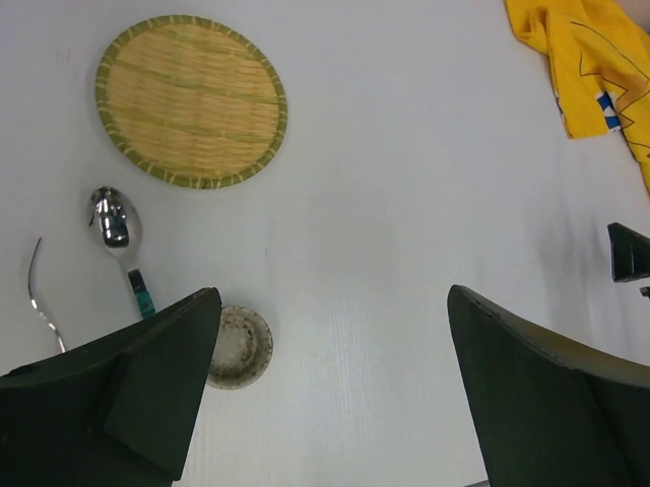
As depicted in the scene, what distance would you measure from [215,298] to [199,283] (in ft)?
0.815

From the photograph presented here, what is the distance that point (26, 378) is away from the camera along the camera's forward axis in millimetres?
65

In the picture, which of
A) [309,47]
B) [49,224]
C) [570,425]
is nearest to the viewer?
[570,425]

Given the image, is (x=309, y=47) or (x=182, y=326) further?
(x=309, y=47)

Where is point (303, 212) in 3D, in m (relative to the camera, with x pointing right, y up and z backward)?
(-0.029, 0.034, -0.428)

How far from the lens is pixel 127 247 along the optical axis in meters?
0.349

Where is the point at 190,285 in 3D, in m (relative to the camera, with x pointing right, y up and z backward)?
(-0.132, -0.039, -0.375)

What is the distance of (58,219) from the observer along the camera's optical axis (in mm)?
341

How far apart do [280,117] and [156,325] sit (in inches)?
13.80

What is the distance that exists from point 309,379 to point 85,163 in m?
0.295

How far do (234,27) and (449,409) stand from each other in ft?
1.623

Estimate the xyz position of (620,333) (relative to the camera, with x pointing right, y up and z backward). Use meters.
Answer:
(0.440, -0.135, -0.595)

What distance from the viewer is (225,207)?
398 millimetres

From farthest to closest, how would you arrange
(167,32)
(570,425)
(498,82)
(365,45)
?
(498,82) > (365,45) > (167,32) > (570,425)

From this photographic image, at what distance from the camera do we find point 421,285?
0.470 metres

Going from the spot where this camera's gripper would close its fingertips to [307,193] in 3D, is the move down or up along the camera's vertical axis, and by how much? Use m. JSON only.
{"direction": "up", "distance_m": 0.075}

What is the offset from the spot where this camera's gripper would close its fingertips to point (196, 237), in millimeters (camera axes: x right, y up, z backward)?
(-130, 25, -234)

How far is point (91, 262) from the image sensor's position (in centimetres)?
34.6

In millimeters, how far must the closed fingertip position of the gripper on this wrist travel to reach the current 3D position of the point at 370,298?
300

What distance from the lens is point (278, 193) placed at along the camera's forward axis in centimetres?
42.0

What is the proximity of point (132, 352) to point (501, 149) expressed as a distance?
1.871ft

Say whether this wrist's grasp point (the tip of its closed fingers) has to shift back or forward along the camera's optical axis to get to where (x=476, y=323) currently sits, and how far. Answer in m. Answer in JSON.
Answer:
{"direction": "back", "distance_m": 0.031}

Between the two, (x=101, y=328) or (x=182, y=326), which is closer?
(x=182, y=326)

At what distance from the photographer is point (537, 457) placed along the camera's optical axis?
83 mm

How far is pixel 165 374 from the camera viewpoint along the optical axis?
0.102 metres

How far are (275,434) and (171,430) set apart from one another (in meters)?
0.309

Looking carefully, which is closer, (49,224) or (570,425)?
(570,425)
